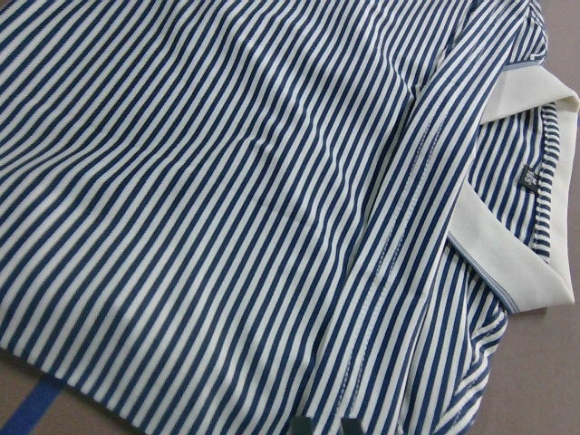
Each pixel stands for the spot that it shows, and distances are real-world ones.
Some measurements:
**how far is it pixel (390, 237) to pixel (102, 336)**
14.9 cm

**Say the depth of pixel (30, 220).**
18.5 cm

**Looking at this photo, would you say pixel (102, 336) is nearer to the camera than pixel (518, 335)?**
Yes

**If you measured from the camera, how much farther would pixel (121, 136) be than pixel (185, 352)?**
3.4 cm

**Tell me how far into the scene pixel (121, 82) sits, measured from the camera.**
22.8 cm

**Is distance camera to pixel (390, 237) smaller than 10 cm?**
No

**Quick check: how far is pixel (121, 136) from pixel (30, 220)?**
6.1 cm

